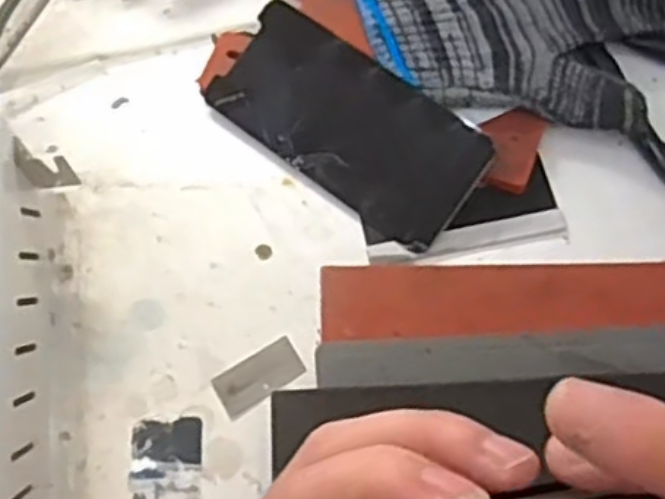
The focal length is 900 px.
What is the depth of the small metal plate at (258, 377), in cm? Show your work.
Edges: (220, 401), (297, 353)
True span ≈ 3.9 cm
Span in pixels = √((297 − 220)² + (401 − 353)²) = 91 px
Depth = focal length × true span ÷ span in pixels = 900 × 3.9 ÷ 91 = 38.6 cm
